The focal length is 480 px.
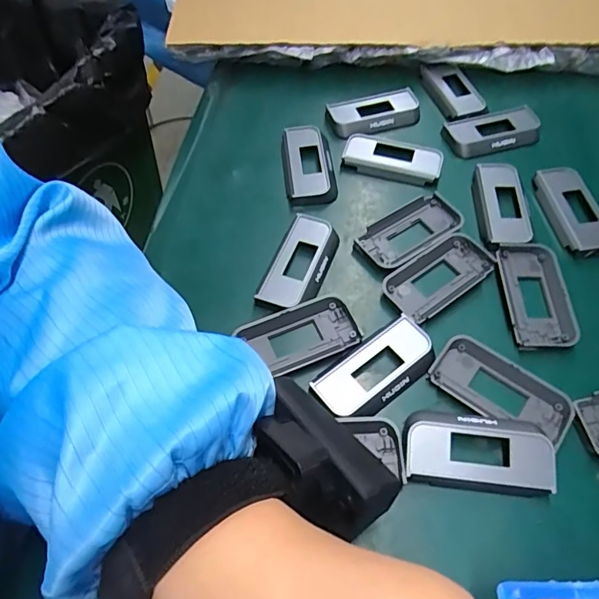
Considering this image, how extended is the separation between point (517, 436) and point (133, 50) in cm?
71.6

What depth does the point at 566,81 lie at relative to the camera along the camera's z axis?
0.417 metres

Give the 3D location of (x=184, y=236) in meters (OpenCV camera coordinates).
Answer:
(-0.084, -0.046, 0.349)

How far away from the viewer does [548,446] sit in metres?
0.246

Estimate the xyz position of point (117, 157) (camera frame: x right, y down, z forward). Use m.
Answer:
(-0.301, -0.235, 0.791)

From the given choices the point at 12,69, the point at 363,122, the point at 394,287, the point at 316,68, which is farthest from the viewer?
the point at 12,69

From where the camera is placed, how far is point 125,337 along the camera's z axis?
0.187 m

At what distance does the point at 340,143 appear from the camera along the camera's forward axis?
0.376m

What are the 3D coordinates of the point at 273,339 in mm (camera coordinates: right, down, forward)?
(-16, 25, 296)

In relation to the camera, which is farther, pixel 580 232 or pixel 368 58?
pixel 368 58

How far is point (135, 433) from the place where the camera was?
0.161 m

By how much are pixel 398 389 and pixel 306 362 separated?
0.055 meters

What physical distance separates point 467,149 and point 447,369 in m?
0.184

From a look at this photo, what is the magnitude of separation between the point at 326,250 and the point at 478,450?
0.497 feet

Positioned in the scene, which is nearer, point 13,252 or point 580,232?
point 13,252

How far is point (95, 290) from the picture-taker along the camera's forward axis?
0.228 metres

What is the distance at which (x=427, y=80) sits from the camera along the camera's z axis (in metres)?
0.403

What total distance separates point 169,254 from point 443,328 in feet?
0.641

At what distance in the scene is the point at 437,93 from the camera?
0.397 metres

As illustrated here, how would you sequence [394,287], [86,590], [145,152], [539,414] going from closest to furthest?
1. [86,590]
2. [539,414]
3. [394,287]
4. [145,152]

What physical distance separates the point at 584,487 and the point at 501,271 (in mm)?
133

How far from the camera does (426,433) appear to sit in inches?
9.83

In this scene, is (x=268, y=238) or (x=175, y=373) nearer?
(x=175, y=373)
